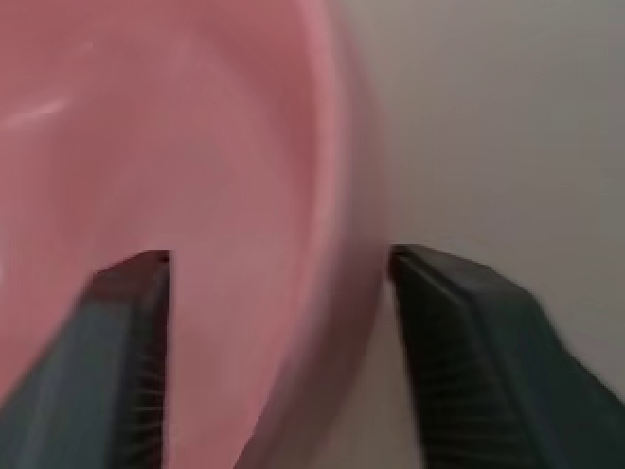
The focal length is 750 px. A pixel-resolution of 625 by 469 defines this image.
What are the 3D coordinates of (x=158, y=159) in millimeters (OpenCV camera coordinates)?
(-32, -16, 154)

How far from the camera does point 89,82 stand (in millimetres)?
163

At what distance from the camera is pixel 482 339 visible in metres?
0.077

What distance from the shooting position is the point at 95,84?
16.2 cm

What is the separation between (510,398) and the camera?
7.2 cm

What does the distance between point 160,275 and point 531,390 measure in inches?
1.56

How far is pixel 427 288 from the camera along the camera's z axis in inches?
3.54

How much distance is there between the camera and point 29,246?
166mm

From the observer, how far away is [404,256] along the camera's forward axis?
0.095m

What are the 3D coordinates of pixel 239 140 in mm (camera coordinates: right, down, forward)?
(-14, -18, 143)

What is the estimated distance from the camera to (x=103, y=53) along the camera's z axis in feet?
0.523

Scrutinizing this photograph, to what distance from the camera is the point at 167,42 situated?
0.152 m

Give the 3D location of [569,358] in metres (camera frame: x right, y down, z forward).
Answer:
(0.024, 0.012, 0.076)
